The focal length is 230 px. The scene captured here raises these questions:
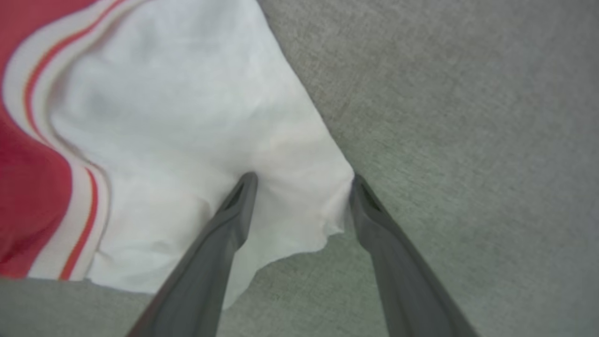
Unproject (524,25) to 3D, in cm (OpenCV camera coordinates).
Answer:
(10.0, -6.2, 9.4)

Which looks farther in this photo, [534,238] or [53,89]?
[534,238]

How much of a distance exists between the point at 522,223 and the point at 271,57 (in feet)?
0.483

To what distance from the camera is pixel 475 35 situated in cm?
9.3

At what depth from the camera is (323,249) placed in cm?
10.9

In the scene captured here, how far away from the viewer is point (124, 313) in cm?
11.5

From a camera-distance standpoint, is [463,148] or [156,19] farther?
[463,148]

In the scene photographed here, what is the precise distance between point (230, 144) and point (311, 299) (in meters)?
0.087

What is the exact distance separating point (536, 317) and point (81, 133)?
255mm

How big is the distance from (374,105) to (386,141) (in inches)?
0.65

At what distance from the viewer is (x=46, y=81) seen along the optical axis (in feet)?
0.263

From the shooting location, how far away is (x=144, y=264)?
96mm

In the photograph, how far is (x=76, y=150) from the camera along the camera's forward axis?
0.088 m

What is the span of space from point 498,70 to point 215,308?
0.142 m

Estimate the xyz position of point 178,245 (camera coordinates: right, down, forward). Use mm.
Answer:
(-51, 34, 96)

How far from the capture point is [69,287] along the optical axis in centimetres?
11.2

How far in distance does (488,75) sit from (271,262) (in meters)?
0.130

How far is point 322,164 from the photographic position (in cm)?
9.7

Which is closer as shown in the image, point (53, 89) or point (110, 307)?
point (53, 89)

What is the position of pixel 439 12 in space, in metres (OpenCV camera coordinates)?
(0.058, -0.063, 0.091)

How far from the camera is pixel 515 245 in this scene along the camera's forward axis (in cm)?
11.5
